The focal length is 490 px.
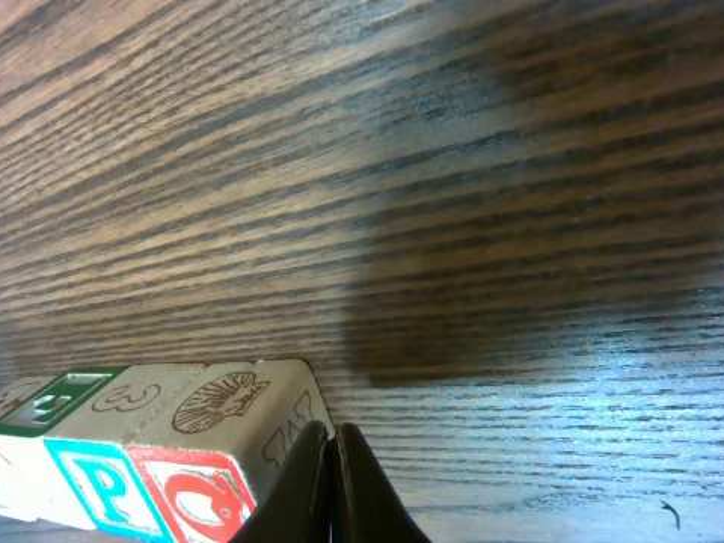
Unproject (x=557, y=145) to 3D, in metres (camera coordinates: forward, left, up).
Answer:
(0.074, -0.029, 0.019)

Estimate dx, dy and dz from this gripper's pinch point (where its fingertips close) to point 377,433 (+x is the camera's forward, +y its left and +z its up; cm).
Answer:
(1.6, -1.0, -0.2)

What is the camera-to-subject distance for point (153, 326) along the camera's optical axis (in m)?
0.12

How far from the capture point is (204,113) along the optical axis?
0.09 metres

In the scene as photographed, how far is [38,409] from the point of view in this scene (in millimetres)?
126

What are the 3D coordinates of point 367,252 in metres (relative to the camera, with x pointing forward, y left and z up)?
(0.092, -0.001, 0.004)

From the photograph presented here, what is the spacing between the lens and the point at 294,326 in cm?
10.6

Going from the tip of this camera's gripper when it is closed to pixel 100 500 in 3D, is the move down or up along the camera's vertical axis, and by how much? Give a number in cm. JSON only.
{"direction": "down", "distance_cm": 1.9}

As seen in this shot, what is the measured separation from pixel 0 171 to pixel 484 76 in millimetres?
121

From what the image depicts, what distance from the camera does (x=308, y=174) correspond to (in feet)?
0.29

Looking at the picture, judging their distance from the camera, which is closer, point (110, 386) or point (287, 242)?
point (287, 242)

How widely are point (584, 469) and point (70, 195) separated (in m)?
0.13

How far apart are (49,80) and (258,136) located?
5.3 centimetres

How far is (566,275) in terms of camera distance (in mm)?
81

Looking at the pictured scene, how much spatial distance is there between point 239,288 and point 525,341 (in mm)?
60

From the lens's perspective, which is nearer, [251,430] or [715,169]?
[715,169]

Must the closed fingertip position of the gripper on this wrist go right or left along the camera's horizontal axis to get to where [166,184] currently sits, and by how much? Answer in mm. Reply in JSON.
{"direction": "left", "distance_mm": 35}

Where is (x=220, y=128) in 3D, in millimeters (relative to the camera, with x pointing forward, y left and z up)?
(92, 27, 27)

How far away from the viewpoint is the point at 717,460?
0.09 meters

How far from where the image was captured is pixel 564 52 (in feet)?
0.22

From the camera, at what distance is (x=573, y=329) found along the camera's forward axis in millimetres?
85

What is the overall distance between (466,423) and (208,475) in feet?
0.17

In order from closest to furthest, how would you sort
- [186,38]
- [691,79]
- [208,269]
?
[691,79] → [186,38] → [208,269]

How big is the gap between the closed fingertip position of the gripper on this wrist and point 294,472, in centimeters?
2.5

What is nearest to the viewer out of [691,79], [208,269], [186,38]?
[691,79]

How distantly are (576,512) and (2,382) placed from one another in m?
0.19

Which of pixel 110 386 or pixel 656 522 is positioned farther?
pixel 110 386
